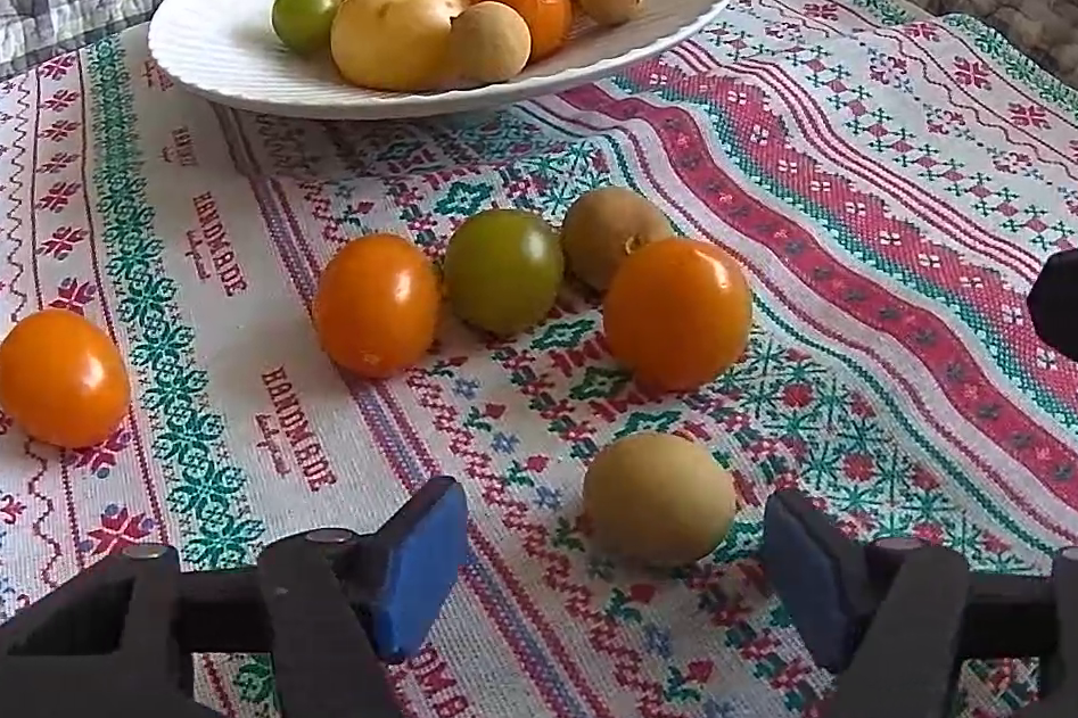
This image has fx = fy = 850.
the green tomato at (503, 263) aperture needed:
28 mm
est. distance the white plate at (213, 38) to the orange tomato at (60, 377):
153 mm
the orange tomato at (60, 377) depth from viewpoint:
165 mm
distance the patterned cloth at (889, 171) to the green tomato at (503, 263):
131 mm
